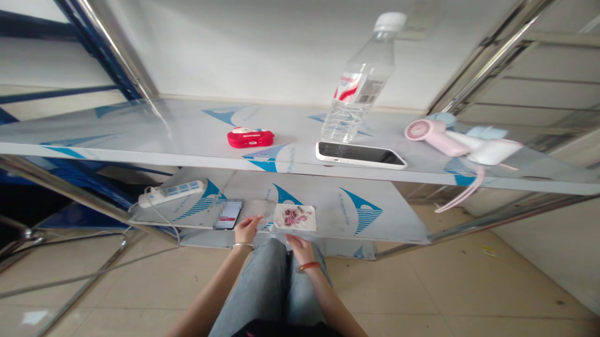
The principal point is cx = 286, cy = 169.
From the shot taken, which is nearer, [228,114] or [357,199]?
[228,114]

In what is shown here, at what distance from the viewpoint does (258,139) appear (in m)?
0.28

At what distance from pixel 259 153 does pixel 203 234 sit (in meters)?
0.88

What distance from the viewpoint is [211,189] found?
28.47 inches

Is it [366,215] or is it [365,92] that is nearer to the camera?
[365,92]

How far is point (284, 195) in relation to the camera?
71.7 centimetres

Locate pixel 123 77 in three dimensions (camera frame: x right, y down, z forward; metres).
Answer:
(-0.598, -0.449, 0.548)

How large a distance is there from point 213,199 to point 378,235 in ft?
2.29

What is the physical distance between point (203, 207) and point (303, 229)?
0.43 meters

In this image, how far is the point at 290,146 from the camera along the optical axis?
298mm

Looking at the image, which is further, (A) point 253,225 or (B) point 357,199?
(B) point 357,199

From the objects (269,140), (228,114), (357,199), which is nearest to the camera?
(269,140)

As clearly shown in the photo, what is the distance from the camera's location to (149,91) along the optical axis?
59.2 cm

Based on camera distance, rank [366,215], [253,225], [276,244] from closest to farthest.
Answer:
[253,225] → [276,244] → [366,215]

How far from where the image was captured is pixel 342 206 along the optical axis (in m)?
0.68

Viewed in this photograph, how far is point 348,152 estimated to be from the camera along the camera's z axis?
1.117 ft

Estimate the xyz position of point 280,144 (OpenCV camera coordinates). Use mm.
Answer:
(-12, -68, 304)

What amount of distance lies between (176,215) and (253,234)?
0.41 metres

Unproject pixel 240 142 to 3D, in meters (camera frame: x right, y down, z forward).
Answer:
(-0.083, -0.067, 0.272)

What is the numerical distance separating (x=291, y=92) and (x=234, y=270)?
765 mm

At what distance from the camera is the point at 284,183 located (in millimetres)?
795

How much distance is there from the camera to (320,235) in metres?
0.57

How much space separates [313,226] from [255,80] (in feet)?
2.63
